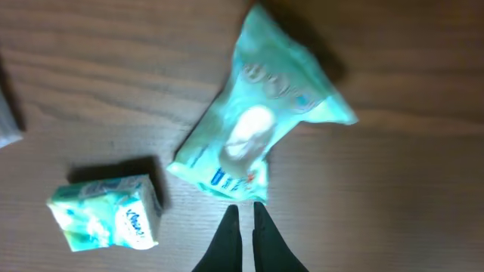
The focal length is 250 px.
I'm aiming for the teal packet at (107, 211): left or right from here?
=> Left.
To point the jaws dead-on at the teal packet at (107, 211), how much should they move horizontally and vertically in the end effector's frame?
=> 94 millimetres left and 49 millimetres down.
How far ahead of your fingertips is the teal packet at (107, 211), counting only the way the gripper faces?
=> 61 millimetres.
